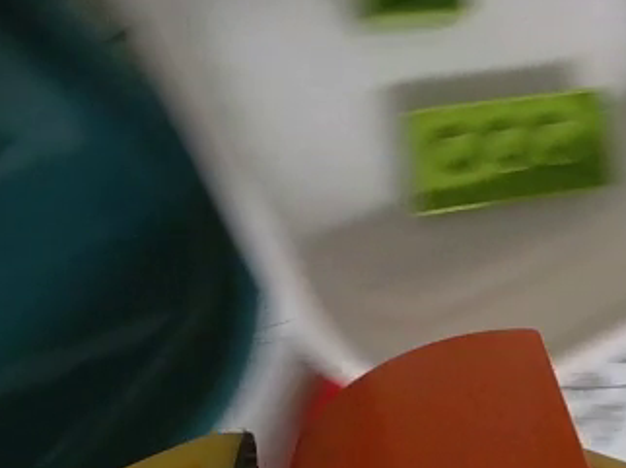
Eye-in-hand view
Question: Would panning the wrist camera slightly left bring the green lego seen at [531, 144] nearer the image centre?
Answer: no

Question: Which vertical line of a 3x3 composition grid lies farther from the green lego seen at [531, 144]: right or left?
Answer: left

